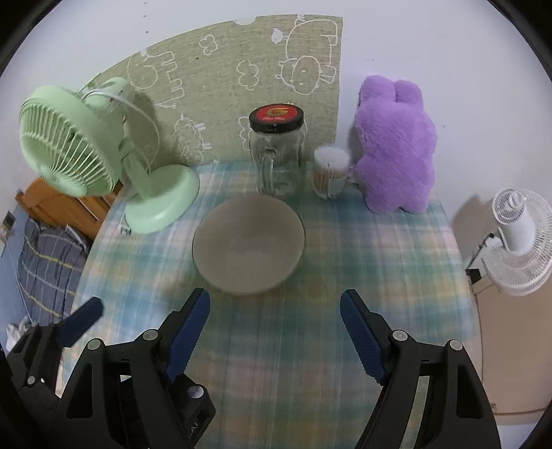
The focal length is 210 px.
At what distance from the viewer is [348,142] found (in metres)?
0.360

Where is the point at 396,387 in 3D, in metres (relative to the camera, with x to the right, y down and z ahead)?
(0.038, 0.047, 0.046)

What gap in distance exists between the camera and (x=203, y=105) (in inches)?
12.30

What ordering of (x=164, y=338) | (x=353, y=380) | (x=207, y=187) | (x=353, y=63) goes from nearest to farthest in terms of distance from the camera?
1. (x=164, y=338)
2. (x=353, y=380)
3. (x=353, y=63)
4. (x=207, y=187)

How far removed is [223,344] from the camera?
0.761ft

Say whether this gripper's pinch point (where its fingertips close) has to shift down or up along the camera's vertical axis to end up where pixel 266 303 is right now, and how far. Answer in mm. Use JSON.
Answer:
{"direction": "down", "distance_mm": 47}

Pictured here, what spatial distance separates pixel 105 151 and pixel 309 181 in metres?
0.318

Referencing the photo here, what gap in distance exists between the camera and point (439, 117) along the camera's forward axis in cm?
26.3

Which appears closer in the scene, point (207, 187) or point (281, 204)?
point (281, 204)

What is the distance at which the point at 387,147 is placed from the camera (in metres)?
0.250

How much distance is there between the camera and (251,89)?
28.8cm

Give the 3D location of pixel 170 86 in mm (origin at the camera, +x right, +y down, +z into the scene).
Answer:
(-184, -265, 273)

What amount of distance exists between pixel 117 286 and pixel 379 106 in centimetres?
50.4

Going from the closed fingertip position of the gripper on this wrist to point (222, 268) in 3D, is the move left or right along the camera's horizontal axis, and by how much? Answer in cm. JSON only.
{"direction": "left", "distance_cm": 5.9}

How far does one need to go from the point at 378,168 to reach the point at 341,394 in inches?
11.87

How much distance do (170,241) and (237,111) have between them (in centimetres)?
25.2

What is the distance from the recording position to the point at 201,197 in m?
0.369

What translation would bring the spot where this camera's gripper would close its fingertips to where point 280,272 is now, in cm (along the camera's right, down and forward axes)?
(0.5, -0.1, 8.2)

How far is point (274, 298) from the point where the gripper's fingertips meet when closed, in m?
0.137

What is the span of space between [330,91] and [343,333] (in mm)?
356

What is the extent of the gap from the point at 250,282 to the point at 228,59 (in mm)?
326

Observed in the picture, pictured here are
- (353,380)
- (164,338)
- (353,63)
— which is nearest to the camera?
(164,338)

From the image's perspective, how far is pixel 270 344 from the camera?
229 mm

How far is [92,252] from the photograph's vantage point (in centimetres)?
32.5

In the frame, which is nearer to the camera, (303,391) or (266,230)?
(303,391)

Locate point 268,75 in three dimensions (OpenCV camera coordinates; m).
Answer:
(-0.009, -0.255, 0.265)
